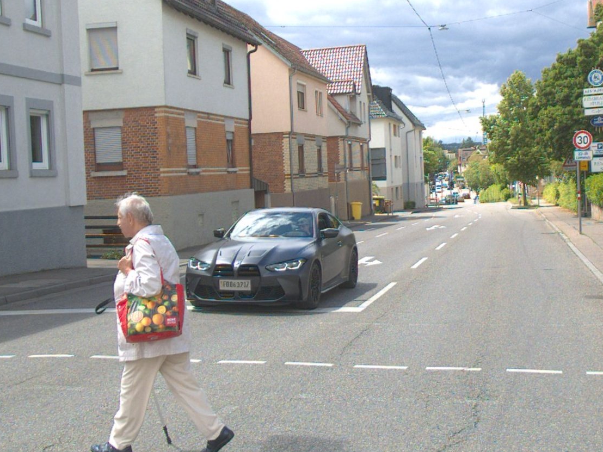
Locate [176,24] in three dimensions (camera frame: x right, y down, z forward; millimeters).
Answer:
(-3977, -6129, 28056)

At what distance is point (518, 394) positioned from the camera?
22.7 ft

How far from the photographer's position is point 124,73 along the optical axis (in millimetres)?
27445

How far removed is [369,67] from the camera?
203 ft

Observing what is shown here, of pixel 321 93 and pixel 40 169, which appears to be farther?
pixel 321 93

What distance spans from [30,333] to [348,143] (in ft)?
149

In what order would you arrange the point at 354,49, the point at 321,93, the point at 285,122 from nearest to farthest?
the point at 285,122 → the point at 321,93 → the point at 354,49

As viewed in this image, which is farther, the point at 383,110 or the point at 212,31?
the point at 383,110

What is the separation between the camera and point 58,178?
68.1ft

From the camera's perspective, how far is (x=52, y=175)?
20.4 metres

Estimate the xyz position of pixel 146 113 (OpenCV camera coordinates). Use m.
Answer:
(-4.82, -3.34, 27.42)

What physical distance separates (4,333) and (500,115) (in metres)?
68.0

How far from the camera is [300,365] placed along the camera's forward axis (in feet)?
27.6

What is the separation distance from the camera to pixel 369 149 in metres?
63.1

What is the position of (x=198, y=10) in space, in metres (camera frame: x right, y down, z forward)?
(-3.43, -6.88, 29.46)

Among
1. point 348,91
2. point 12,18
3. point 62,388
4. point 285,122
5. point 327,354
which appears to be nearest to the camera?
point 62,388

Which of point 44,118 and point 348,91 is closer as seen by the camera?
point 44,118

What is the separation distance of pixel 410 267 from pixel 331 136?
36446mm

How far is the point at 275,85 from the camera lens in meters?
41.9

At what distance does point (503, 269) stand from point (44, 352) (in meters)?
11.1

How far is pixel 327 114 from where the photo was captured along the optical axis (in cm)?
4987

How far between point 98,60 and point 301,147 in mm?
18076

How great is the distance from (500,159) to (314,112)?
3205 centimetres
